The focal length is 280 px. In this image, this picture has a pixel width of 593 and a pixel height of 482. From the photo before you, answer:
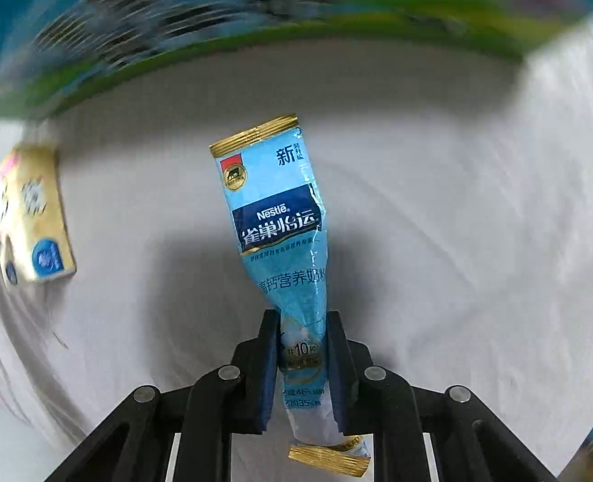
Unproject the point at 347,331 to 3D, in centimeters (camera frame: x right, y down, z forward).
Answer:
(2.2, 3.9, 11.5)

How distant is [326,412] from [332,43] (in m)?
0.154

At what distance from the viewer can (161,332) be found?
12.9 cm

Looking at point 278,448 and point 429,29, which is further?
point 278,448

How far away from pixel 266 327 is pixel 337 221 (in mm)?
49

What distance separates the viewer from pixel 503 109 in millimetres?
91

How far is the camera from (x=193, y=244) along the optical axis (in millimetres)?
119

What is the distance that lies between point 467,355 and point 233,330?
0.374 ft

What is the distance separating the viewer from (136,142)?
4.57 inches

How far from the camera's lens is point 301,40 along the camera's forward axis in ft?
0.328

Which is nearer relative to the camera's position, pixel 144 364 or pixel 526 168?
pixel 526 168

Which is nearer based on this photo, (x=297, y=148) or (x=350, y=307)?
(x=297, y=148)

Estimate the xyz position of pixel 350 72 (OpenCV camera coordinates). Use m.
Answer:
(0.022, -0.070, 0.100)

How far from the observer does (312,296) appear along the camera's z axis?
0.315 ft

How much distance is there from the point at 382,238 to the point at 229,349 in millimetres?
86

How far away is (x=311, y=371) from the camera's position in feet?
0.319

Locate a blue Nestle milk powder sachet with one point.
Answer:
(278,215)

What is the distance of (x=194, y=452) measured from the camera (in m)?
0.043
